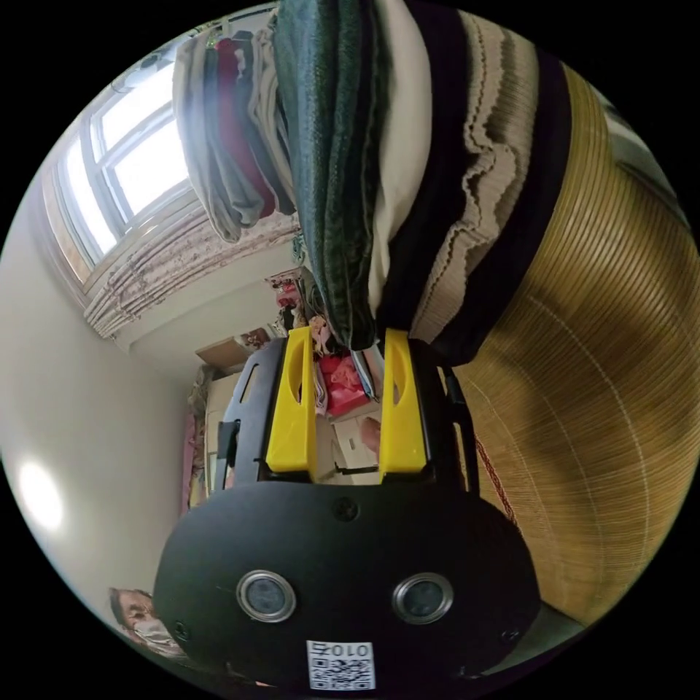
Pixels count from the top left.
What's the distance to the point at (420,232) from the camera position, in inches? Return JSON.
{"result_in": 4.3}

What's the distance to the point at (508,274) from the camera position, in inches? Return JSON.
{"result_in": 4.8}

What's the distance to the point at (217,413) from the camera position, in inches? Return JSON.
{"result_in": 87.0}

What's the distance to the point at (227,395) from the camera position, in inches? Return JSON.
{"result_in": 92.3}

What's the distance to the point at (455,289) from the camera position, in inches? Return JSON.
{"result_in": 4.8}

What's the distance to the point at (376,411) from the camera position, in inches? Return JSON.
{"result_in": 83.9}

